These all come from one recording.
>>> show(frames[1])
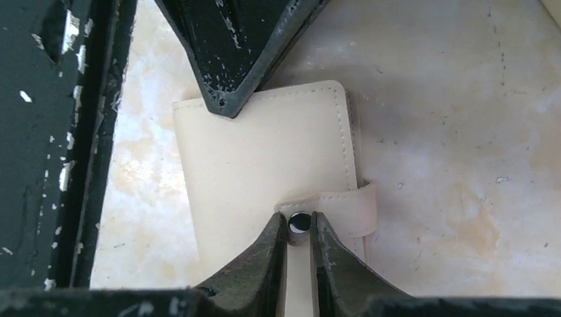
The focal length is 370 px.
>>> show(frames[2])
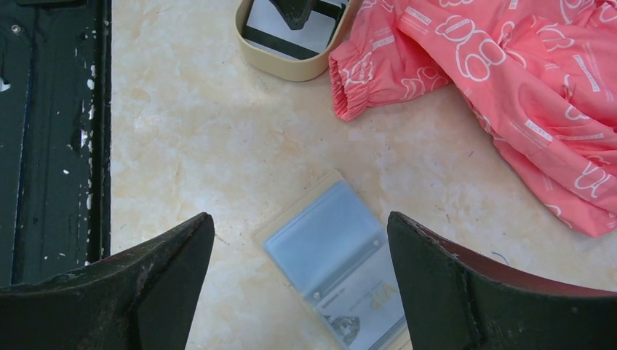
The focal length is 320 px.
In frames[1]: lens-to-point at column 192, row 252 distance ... 183 millimeters.
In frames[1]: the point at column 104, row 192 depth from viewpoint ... 183 millimeters.
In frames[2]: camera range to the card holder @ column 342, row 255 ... 284 millimeters.
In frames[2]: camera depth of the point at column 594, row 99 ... 251 millimeters.
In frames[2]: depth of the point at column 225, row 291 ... 282 millimeters.
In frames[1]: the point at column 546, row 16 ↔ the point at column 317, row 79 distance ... 100 millimeters.
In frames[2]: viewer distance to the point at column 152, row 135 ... 317 millimeters.
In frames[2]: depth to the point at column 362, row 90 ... 281 millimeters.
